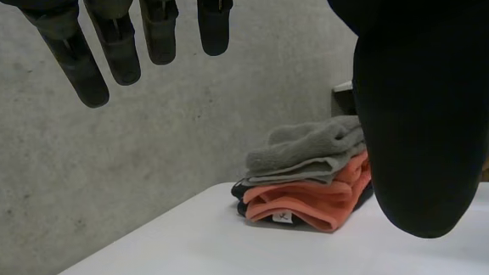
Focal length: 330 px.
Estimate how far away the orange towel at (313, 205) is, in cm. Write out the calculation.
True size ≈ 8.9 cm
Edge pixels: (305, 181), (321, 230)
Size in pixels = √((321 − 305)² + (230 − 181)²) = 52 px
Depth = focal length × true size ÷ size in pixels = 330 × 8.9 ÷ 52 = 56.5 cm
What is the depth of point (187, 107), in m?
0.94
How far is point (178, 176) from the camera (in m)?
0.92
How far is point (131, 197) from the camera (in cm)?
80.4
